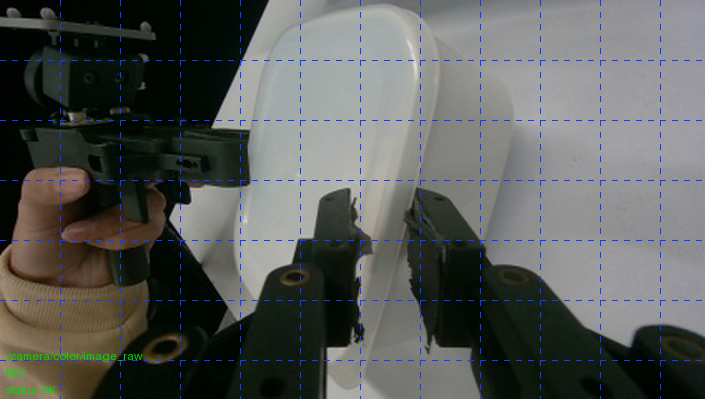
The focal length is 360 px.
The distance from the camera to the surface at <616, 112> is 14 centimeters.
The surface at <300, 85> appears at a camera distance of 15 centimeters.
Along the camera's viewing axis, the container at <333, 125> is 13 centimeters out.
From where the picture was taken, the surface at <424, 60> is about 9 centimeters away.
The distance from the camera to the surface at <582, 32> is 15 centimeters.
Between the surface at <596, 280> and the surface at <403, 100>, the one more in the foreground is the surface at <403, 100>.
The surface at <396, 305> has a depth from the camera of 11 centimeters.
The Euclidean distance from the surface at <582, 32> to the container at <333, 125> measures 12 centimeters.
